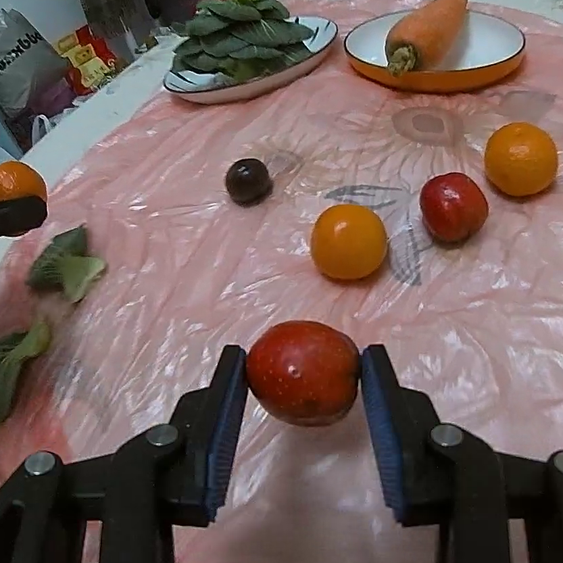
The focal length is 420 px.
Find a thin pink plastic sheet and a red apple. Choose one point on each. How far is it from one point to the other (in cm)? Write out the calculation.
Thin pink plastic sheet: at (552, 295), depth ≈ 16.6 cm
Red apple: at (303, 381), depth ≈ 10.5 cm
Gap in the image plane ≈ 11.6 cm
Depth gap = 16.6 - 10.5 = 6.1 cm
Total distance = √(gap in the image plane² + depth gap²) = √(11.6² + 6.1²) = 13.1 cm
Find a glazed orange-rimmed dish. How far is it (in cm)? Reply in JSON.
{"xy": [491, 65], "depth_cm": 28.1}
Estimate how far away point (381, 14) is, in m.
0.419
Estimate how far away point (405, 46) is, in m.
0.290
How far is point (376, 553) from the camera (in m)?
0.115
